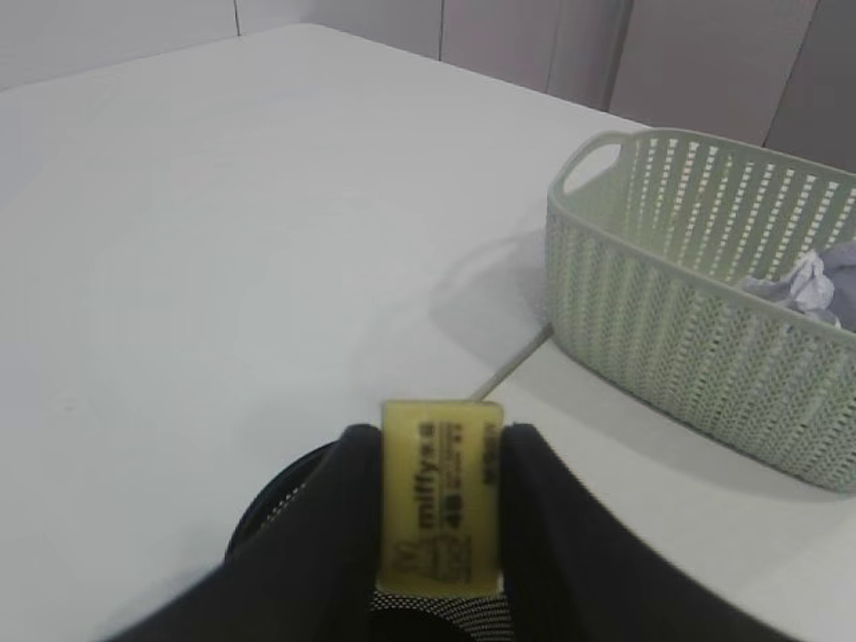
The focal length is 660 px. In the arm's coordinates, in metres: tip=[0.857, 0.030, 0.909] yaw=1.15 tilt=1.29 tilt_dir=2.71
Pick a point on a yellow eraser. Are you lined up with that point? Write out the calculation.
Yellow eraser: at (442, 515)
Where the gripper would land if lowered vertically: (441, 472)
Error right in the image: about 0.000 m
Error up in the image: about -0.011 m
Image right, in the arm's axes = (cos(yaw), sin(yaw)) = (cos(1.15), sin(1.15)) = (0.408, 0.913)
Image up, in the arm's axes = (-sin(yaw), cos(yaw)) = (-0.913, 0.408)
Move = error right * image right + error up * image up = 0.000 * (0.408, 0.913) + (-0.011) * (-0.913, 0.408) = (0.010, -0.004) m
Goal = tip + move = (0.857, 0.030) + (0.010, -0.004) = (0.867, 0.026) m
Distance to move = sqrt(0.010^2 + (-0.004)^2) = 0.011 m
Lined up (within 0.02 m)? 0.011 < 0.02, so yes
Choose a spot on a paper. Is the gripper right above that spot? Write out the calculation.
Paper: at (808, 285)
Where the gripper would land if lowered vertically: (441, 472)
Error right in the image: about 0.178 m
Error up in the image: about 0.176 m
Image right, in the arm's axes = (cos(yaw), sin(yaw)) = (cos(1.15), sin(1.15)) = (0.408, 0.913)
Image up, in the arm's axes = (-sin(yaw), cos(yaw)) = (-0.913, 0.408)
Move = error right * image right + error up * image up = 0.178 * (0.408, 0.913) + 0.176 * (-0.913, 0.408) = (-0.088, 0.234) m
Goal = tip + move = (0.857, 0.030) + (-0.088, 0.234) = (0.769, 0.264) m
Distance to move = sqrt((-0.088)^2 + 0.234^2) = 0.250 m
Lined up (within 0.02 m)? 0.250 >= 0.02, so no
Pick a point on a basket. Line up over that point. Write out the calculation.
Basket: at (694, 323)
Where the gripper would land if lowered vertically: (441, 472)
Error right in the image: about 0.120 m
Error up in the image: about 0.153 m
Image right, in the arm's axes = (cos(yaw), sin(yaw)) = (cos(1.15), sin(1.15)) = (0.408, 0.913)
Image up, in the arm's axes = (-sin(yaw), cos(yaw)) = (-0.913, 0.408)
Move = error right * image right + error up * image up = 0.120 * (0.408, 0.913) + 0.153 * (-0.913, 0.408) = (-0.091, 0.172) m
Goal = tip + move = (0.857, 0.030) + (-0.091, 0.172) = (0.766, 0.202) m
Distance to move = sqrt((-0.091)^2 + 0.172^2) = 0.195 m
Lined up already (within 0.02 m)? 0.195 >= 0.02, so no
